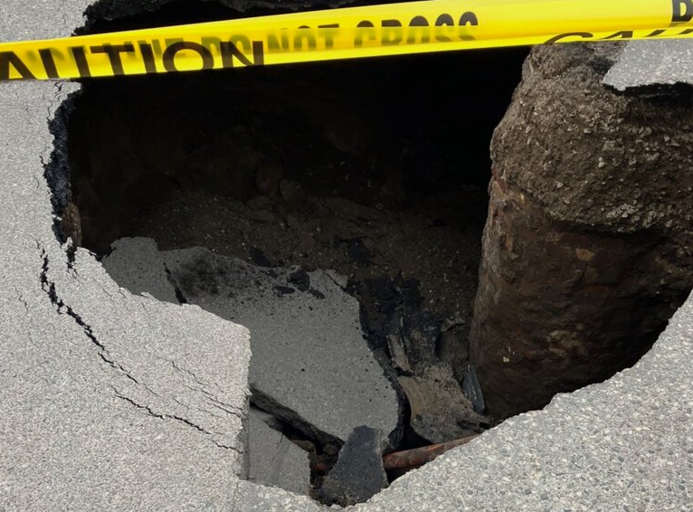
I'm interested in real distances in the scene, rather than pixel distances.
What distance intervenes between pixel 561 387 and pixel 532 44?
58.9 inches

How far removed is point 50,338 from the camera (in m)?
2.02

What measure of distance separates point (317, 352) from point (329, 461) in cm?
70

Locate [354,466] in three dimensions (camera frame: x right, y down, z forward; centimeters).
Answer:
(3, 73, 275)

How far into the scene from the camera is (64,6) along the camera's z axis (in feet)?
10.3

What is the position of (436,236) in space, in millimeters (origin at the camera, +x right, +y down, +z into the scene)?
(529, -114, 4648)

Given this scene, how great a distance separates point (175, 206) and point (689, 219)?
260cm

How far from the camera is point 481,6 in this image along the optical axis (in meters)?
2.79

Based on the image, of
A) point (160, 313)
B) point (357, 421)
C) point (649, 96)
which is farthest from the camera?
point (357, 421)

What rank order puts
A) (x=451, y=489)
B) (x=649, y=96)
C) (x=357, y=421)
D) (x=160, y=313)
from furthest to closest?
(x=357, y=421) > (x=649, y=96) > (x=160, y=313) > (x=451, y=489)

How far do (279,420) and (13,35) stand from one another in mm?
1822

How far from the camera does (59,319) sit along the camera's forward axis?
2.07 metres

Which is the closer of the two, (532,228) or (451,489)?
(451,489)

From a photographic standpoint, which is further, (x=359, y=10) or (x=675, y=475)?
(x=359, y=10)

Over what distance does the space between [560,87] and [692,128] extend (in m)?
0.47

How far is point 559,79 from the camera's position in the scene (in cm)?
285

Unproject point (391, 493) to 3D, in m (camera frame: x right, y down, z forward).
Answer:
(0.09, 0.50, 1.67)

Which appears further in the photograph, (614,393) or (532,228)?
(532,228)

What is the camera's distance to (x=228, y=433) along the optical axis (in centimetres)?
184

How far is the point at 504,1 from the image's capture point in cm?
282

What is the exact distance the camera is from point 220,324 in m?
2.13

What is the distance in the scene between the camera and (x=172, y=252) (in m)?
3.93

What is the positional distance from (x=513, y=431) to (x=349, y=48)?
157 centimetres
